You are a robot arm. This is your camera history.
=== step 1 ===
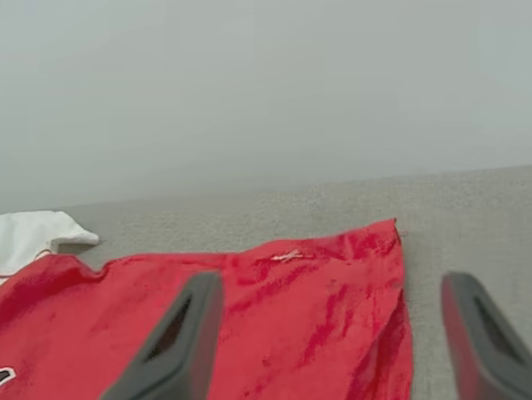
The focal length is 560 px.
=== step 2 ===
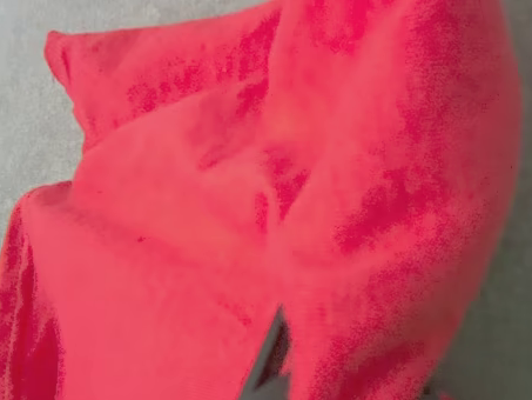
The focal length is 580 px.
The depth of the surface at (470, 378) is 11.9 cm.
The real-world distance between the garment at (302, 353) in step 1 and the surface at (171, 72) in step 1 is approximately 44.8 cm.
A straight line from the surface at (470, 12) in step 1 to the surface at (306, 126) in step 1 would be 21.1 cm long.
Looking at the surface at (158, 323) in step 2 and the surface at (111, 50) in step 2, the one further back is the surface at (111, 50) in step 2.
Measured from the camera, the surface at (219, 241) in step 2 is 15.2 cm away.
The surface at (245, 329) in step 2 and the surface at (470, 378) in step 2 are 5.4 cm apart.
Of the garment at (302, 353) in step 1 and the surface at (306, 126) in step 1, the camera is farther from the surface at (306, 126) in step 1.
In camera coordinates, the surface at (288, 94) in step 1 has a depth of 63.0 cm.
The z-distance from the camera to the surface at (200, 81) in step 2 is 18.7 cm.
